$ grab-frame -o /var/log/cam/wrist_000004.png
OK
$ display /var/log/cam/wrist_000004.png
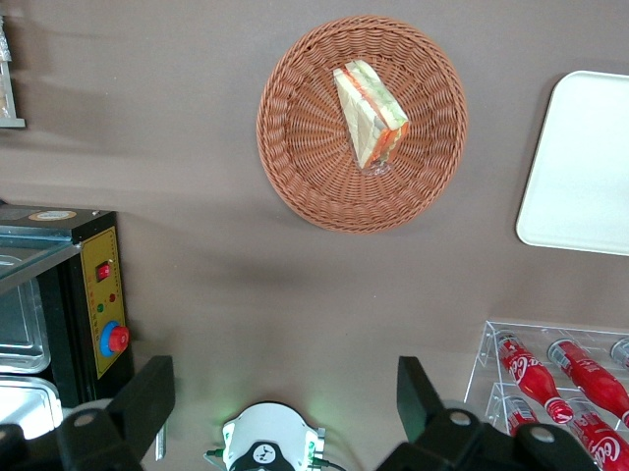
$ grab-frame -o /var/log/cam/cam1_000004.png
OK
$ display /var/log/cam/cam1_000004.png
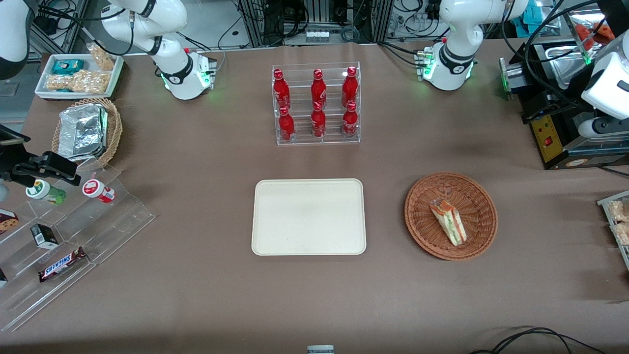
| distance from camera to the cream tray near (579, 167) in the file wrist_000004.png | 58.9 cm |
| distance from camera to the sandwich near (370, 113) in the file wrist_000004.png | 47.0 cm |
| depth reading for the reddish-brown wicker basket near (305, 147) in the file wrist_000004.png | 57.9 cm |
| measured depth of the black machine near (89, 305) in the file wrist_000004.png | 56.4 cm |
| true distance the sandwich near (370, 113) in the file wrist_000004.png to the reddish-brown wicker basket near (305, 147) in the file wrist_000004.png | 13.8 cm |
